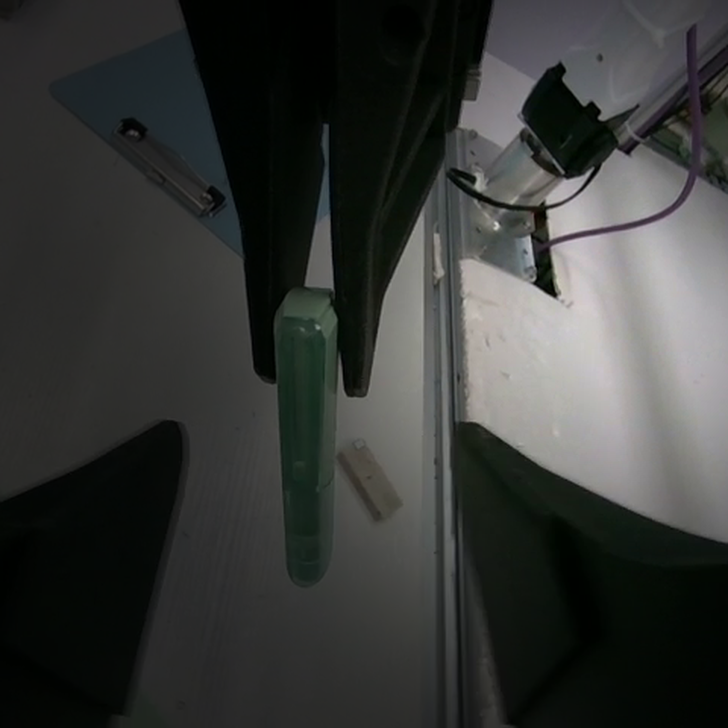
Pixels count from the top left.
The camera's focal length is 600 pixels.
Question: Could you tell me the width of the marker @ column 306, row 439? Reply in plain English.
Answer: Somewhere near 1.4 cm.

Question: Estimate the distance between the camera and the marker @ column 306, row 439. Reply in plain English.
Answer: Approximately 14.1 cm.

